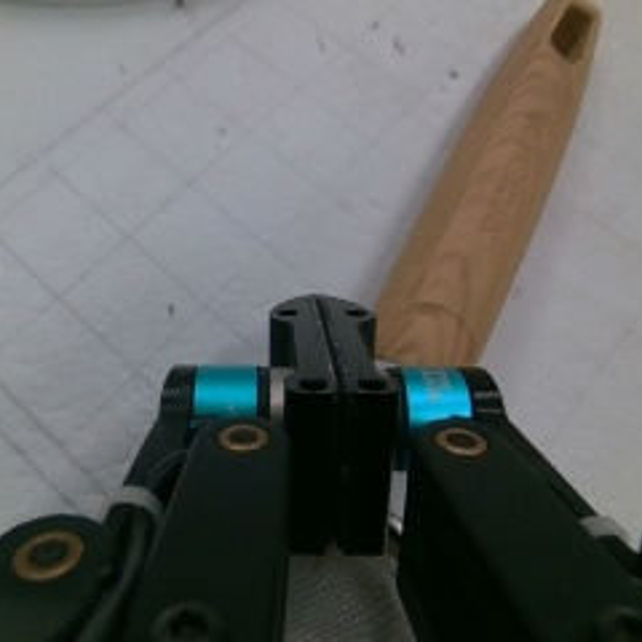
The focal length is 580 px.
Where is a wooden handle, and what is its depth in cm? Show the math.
Position in the image: (472, 231)
Opposite edges: (447, 163), (540, 204)
Size in pixels = sqrt((540 - 447)^2 + (204 - 163)^2) = 102 px
Actual size: about 2.1 cm
Depth = focal length * actual size / size in pixels = 580 * 2.1 / 102 = 11.9 cm
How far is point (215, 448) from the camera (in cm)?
6.8
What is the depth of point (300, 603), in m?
0.102
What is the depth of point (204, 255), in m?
0.126
